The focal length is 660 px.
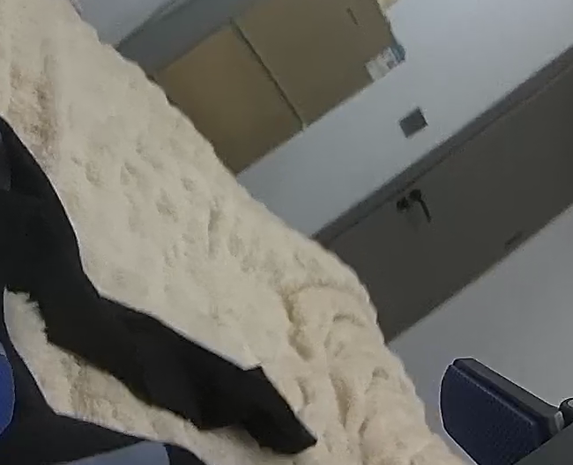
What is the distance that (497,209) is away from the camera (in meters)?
2.899

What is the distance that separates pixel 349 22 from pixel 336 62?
0.383ft

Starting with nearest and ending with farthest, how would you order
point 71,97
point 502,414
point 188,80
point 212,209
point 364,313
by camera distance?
point 502,414 < point 71,97 < point 212,209 < point 364,313 < point 188,80

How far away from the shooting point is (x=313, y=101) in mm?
1775

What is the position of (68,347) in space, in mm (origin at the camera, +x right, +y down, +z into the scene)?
(-126, 68, 369)

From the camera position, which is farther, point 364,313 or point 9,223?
point 364,313

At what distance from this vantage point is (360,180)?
2548 millimetres

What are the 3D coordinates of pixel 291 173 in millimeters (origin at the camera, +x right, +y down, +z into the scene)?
(18, -215, 2412)

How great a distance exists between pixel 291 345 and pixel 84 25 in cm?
60.4

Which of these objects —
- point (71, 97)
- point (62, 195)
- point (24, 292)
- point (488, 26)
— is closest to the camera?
point (24, 292)

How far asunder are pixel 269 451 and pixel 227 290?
0.259 meters

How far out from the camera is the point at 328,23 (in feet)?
5.480

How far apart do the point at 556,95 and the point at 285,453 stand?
2476 mm

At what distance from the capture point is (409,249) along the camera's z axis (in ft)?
9.333

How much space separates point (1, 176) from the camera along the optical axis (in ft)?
1.250

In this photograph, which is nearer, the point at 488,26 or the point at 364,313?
the point at 364,313

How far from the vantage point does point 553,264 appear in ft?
9.651

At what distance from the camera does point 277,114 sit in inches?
69.52

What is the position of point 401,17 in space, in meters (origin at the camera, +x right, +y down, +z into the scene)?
(0.405, -0.736, 2.183)

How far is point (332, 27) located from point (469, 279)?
1.776 meters

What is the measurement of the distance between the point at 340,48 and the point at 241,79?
0.279m

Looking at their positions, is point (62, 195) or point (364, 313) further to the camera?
point (364, 313)

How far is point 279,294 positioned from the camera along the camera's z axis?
3.606 ft
